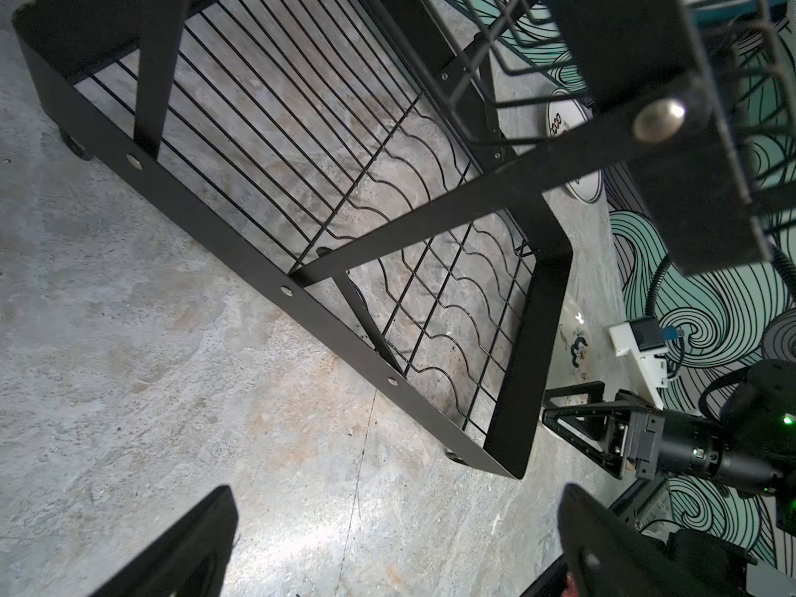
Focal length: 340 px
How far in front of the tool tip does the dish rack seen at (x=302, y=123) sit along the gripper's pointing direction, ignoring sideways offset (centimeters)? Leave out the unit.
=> 25.9
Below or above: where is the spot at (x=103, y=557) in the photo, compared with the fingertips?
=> below
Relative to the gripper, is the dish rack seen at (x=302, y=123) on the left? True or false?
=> true
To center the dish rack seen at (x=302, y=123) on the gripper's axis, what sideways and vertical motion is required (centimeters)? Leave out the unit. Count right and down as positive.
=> -7.7, -9.0
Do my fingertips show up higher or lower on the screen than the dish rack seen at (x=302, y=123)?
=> lower
